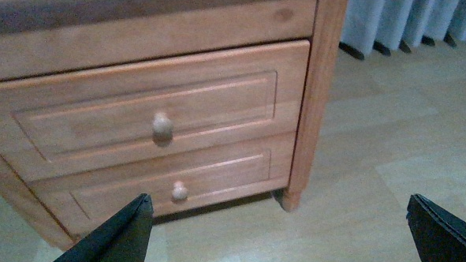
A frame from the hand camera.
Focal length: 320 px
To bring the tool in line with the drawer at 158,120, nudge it left.
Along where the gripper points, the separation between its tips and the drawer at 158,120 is 259 mm.
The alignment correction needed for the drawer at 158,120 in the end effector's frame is 122 mm left and 103 mm down.
